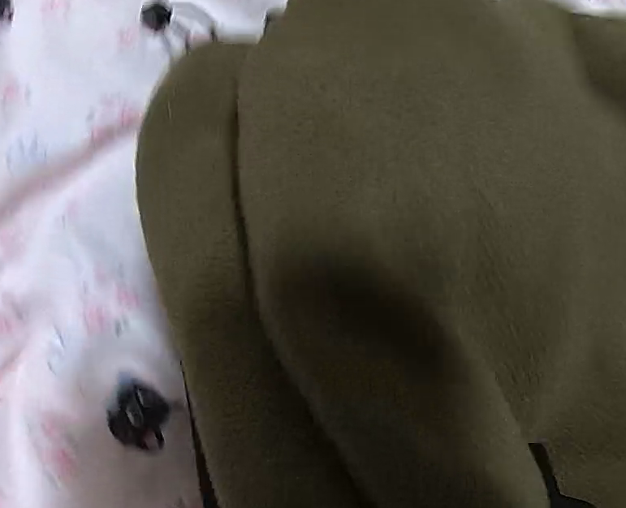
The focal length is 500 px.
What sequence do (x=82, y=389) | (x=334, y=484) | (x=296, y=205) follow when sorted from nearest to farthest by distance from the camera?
(x=334, y=484), (x=296, y=205), (x=82, y=389)

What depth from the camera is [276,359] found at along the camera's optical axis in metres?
0.10

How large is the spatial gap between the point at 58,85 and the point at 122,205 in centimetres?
6.9

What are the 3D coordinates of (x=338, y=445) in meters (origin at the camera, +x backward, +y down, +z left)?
(-0.083, 0.033, -0.004)

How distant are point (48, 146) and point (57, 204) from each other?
0.03 meters

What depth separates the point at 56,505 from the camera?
6.59 inches

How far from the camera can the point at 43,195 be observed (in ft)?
0.66

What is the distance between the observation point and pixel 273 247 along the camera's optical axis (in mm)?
100

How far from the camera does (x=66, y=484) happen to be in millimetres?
172

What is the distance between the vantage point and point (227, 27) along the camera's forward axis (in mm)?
253

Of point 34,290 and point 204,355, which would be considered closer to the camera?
point 204,355

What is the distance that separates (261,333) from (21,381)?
0.15 m

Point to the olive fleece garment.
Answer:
(524, 241)

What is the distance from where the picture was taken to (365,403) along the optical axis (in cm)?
8.4

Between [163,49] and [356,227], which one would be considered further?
[163,49]

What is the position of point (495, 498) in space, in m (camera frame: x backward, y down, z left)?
(-0.070, 0.040, -0.029)

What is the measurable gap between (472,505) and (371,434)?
0.069ft

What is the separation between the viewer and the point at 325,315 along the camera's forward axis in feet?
0.30
